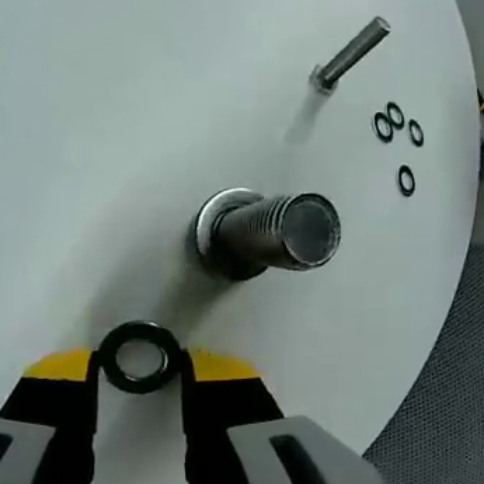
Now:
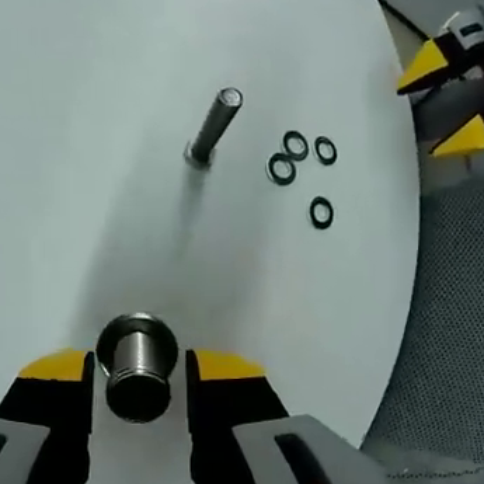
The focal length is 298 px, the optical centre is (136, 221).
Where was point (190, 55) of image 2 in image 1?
[320, 9]
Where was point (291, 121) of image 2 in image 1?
[394, 95]
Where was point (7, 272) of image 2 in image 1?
[108, 117]
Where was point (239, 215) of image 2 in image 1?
[346, 146]
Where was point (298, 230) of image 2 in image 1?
[385, 186]
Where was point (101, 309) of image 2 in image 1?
[204, 183]
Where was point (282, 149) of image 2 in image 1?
[385, 112]
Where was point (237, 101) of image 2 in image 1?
[385, 30]
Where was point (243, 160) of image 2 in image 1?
[353, 106]
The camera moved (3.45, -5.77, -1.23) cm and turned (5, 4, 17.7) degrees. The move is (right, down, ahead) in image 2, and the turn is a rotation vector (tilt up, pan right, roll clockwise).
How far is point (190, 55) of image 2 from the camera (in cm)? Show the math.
Match in image 1: (320, 9)
Lens distortion: too large to triangulate
Depth ≈ 17.0 cm
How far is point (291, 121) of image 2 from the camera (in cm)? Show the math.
Match in image 1: (394, 95)
Lens distortion: too large to triangulate
Depth ≈ 16.4 cm
